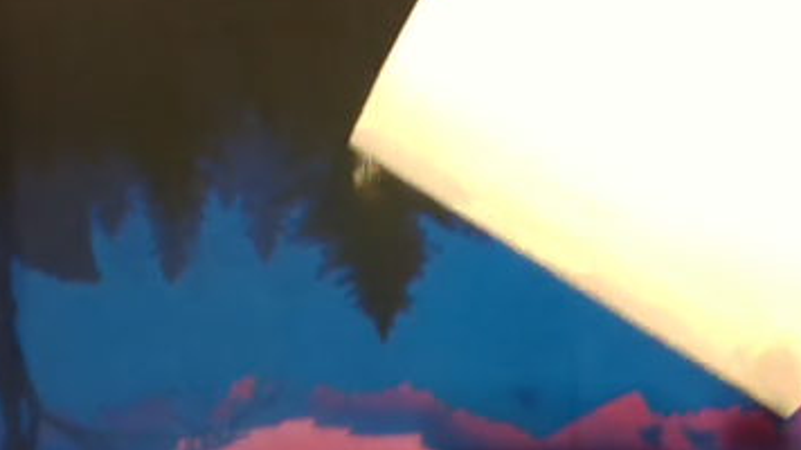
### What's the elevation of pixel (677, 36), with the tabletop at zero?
approximately 1.5 centimeters

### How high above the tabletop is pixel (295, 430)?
approximately 0.0 centimeters

